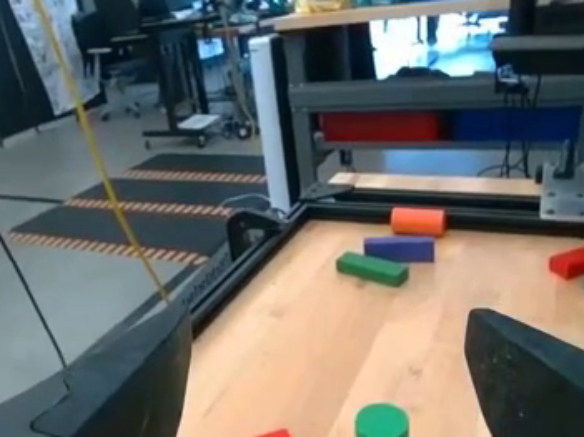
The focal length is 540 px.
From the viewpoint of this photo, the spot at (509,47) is 40.6 in away.
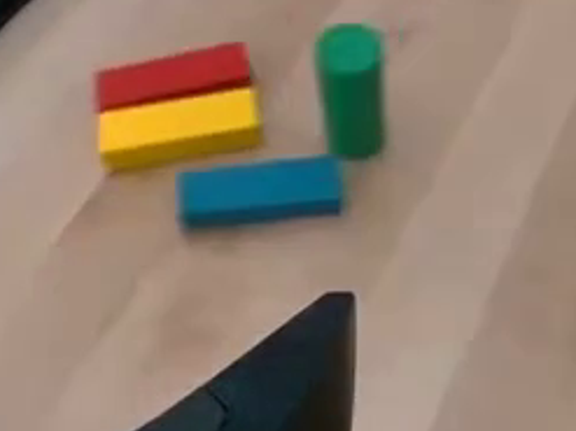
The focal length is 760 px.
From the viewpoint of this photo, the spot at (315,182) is 13.4 in away.
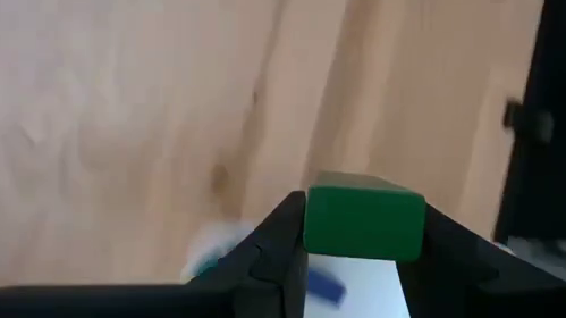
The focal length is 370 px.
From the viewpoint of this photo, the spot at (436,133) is 11.1 in away.
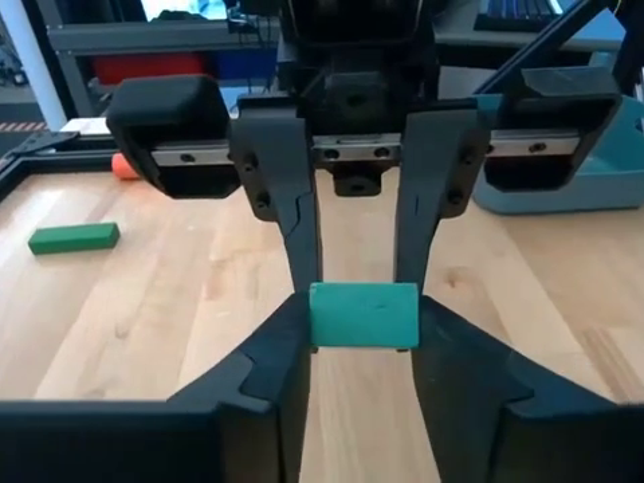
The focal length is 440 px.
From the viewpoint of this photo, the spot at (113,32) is 75.7 in away.
